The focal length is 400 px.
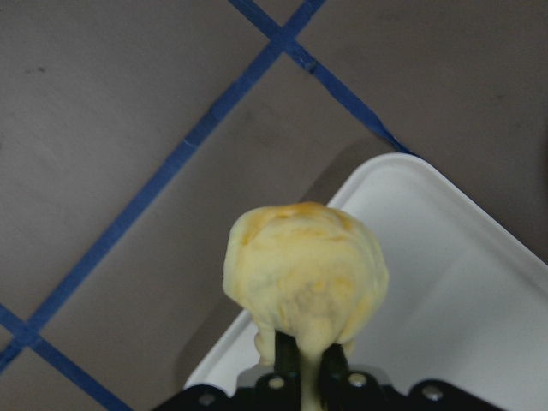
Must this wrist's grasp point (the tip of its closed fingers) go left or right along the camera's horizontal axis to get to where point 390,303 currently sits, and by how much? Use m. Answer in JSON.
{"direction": "right", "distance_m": 0.060}

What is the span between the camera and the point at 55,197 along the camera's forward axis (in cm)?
24.0

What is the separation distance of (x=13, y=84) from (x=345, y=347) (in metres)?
0.24

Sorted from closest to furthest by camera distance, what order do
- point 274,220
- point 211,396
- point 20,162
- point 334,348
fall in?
1. point 211,396
2. point 334,348
3. point 274,220
4. point 20,162

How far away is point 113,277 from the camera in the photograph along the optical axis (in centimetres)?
24.5

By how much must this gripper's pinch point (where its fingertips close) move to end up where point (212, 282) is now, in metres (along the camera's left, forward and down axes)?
(0.051, 0.088, -0.009)

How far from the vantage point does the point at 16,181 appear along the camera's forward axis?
23.8 cm

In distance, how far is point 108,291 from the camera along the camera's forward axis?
9.64 inches

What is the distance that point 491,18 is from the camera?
24.5cm

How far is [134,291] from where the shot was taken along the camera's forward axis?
0.806 feet

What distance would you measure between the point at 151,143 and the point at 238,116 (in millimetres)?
55

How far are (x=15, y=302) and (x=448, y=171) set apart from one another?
0.917 feet

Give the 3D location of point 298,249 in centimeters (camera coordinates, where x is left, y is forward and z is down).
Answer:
(-0.9, 16.3, 1.8)

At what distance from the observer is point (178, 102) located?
0.24m

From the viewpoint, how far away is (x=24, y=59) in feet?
0.77

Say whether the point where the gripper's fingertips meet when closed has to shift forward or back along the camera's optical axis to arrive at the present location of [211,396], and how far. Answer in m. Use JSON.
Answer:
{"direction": "back", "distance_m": 0.056}

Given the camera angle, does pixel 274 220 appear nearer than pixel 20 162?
Yes

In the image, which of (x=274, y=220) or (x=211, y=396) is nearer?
(x=211, y=396)

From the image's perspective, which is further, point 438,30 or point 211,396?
point 438,30

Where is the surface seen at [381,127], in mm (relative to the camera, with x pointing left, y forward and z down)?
(-65, 247, -49)

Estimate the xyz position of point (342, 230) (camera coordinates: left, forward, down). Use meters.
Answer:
(-0.029, 0.175, 0.011)

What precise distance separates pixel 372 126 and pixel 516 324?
158 mm

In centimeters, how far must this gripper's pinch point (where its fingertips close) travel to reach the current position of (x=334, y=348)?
2.6

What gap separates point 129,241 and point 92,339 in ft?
0.22

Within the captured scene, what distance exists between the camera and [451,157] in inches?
9.84

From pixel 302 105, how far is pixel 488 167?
12.4cm

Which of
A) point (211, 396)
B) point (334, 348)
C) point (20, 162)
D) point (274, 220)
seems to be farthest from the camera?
point (20, 162)
